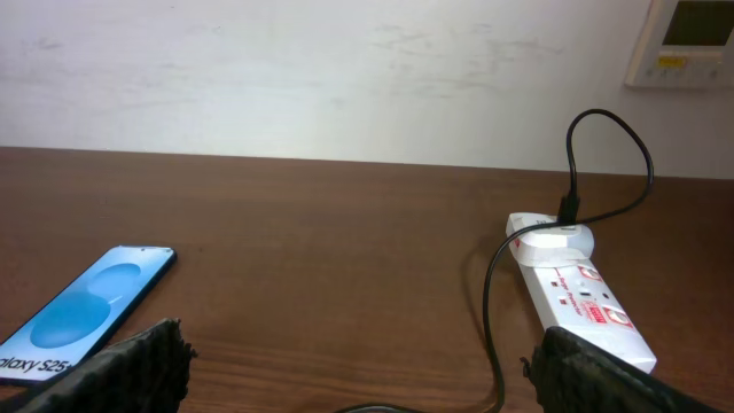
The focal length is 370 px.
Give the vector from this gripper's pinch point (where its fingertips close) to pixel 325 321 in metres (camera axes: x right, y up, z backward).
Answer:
(-0.033, -0.065, -0.225)

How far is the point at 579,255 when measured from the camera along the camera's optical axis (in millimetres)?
341

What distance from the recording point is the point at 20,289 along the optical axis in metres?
0.35

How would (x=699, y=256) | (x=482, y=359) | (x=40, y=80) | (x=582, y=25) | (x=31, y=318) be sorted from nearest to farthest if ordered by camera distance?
1. (x=482, y=359)
2. (x=31, y=318)
3. (x=699, y=256)
4. (x=582, y=25)
5. (x=40, y=80)

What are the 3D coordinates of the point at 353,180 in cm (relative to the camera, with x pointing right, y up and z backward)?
(-1.5, 3.8, -56.8)

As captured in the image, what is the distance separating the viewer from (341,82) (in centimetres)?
57.4

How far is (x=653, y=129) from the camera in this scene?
56.8 cm

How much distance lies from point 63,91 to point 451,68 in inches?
25.05

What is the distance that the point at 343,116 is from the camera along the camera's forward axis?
600 millimetres

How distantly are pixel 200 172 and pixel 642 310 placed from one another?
1.931 ft

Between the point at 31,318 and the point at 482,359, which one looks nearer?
the point at 482,359

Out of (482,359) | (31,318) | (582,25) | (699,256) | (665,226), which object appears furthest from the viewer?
(582,25)

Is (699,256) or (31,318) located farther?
(699,256)

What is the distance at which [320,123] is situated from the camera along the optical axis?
60.9cm

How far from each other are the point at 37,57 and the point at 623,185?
0.95 metres

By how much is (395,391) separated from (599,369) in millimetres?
219

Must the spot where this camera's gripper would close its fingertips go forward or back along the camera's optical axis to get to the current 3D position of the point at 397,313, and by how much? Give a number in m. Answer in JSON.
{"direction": "forward", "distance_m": 0.235}

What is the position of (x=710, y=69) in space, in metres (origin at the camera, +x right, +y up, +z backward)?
(0.477, 0.187, -0.508)

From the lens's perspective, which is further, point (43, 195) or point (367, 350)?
point (43, 195)

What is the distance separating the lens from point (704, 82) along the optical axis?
51.7cm

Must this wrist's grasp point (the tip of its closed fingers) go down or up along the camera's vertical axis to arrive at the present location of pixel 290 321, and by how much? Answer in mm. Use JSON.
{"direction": "down", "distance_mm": 65}

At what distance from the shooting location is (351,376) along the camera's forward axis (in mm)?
273

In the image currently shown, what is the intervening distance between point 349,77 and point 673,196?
511 mm

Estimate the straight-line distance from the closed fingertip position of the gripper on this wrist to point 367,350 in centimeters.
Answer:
21.5

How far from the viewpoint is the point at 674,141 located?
57.4cm

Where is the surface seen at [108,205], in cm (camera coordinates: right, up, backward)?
(-33.8, -0.1, -48.9)

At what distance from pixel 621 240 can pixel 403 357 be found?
0.32 meters
